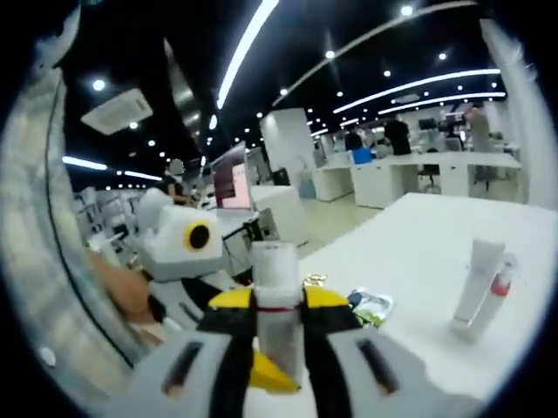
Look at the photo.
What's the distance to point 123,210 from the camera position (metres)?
3.96 meters
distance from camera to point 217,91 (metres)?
2.78 meters
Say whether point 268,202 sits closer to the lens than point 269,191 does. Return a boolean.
true
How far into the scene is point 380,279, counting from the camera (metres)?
0.39 meters
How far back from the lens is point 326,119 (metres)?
5.33 meters
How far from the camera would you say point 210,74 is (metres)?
2.23 meters
